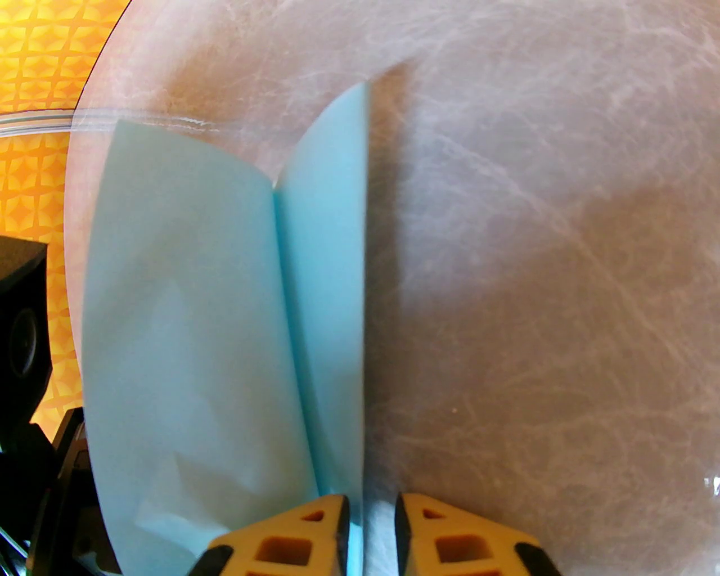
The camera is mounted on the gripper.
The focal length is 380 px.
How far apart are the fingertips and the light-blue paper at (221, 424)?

4.3 centimetres

